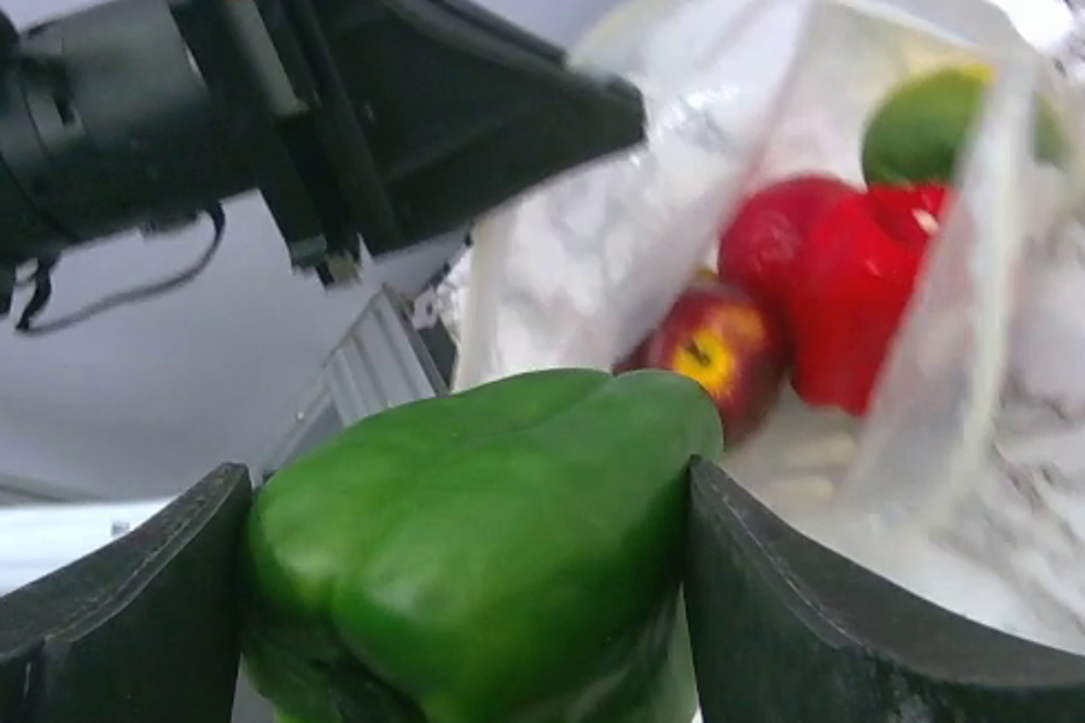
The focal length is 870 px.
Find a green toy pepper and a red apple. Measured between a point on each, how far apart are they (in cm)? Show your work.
Green toy pepper: at (484, 607), depth ~ 10.2 cm
Red apple: at (715, 347), depth ~ 37.6 cm
Gap across the image ~ 9.9 cm
Depth gap = 37.6 - 10.2 = 27.4 cm
Distance = sqrt(gap across the image**2 + depth gap**2) = sqrt(9.9**2 + 27.4**2) = 29.1 cm
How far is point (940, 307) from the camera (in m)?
0.31
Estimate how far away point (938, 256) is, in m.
0.30
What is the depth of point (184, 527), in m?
0.11
